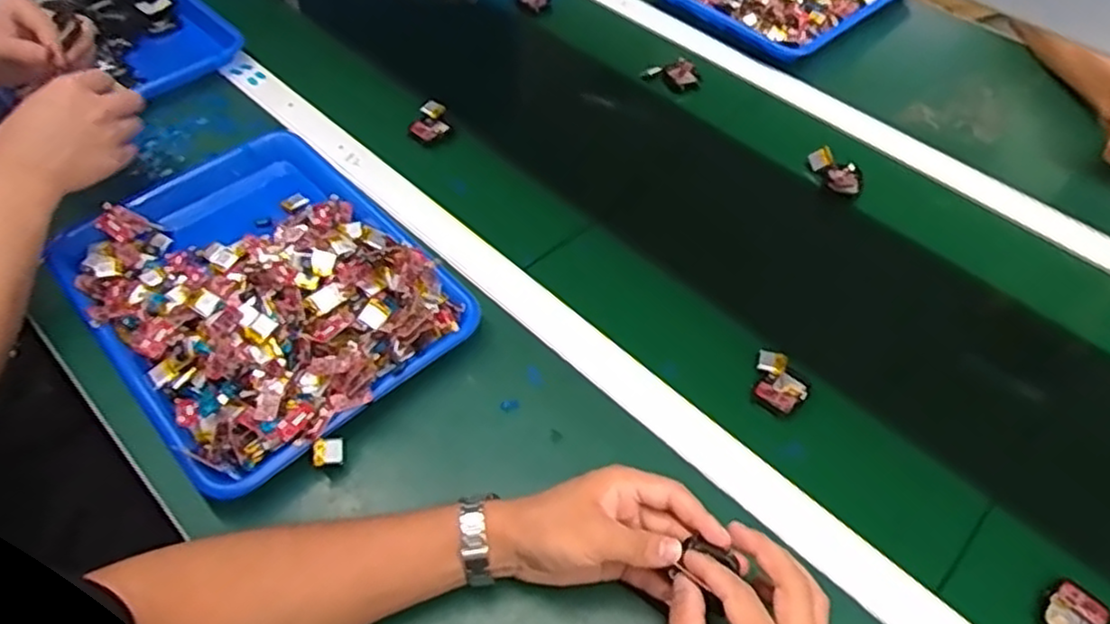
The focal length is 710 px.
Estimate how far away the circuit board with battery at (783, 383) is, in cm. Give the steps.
Endpoints: (779, 352), (779, 416)
True size ≈ 5.3 cm
Apparent size = 416 − 352 = 64 px
Distance = focal length × true size ÷ apparent size = 710 × 5.3 ÷ 64 = 58.8 cm
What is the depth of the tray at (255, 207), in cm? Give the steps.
Endpoints: (132, 396), (389, 214)
True size ≈ 27.7 cm
Apparent size = √((389 − 132)² + (396 − 214)²) = 315 px
Distance = focal length × true size ÷ apparent size = 710 × 27.7 ÷ 315 = 62.4 cm
